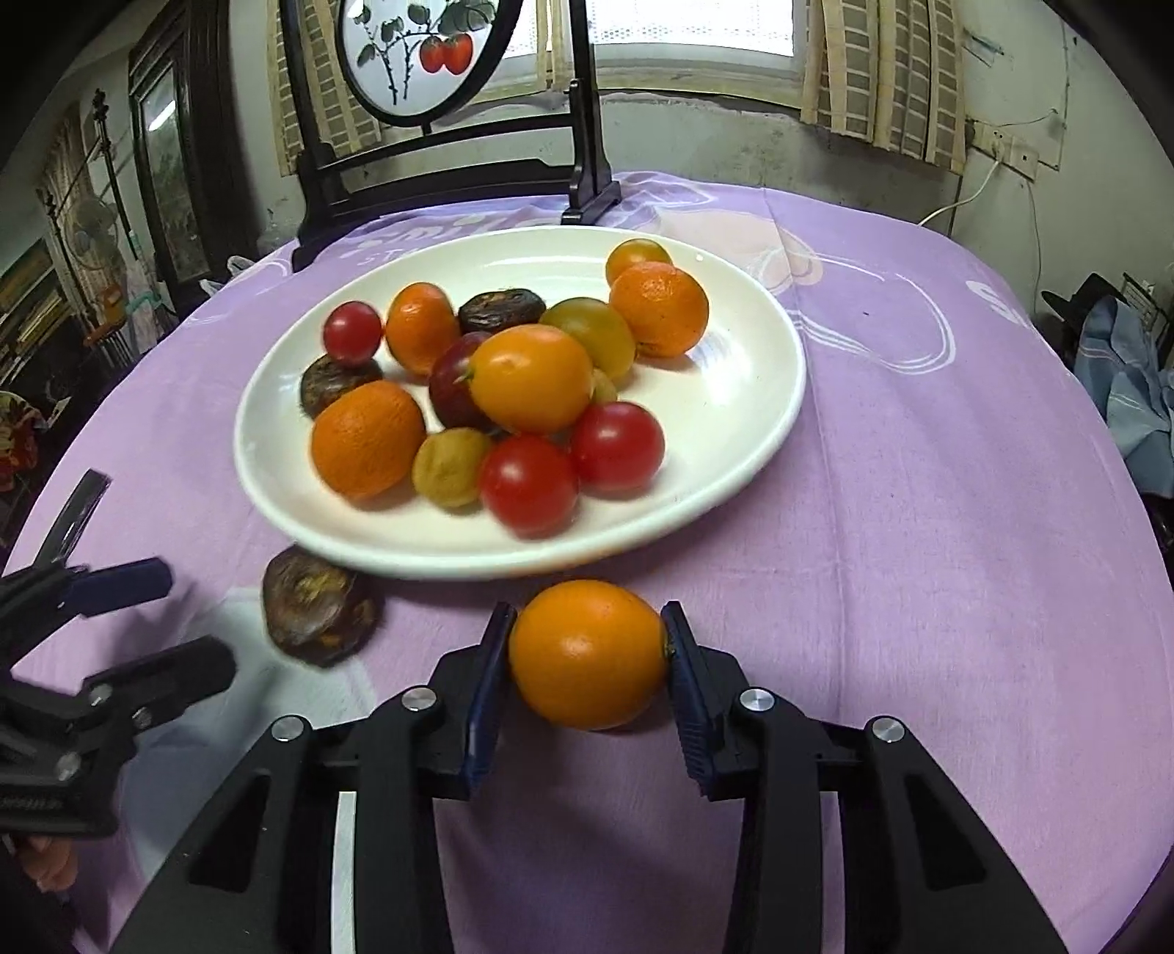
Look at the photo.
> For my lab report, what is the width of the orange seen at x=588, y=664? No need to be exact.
36 mm.
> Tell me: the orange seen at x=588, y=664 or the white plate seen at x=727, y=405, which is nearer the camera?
The orange.
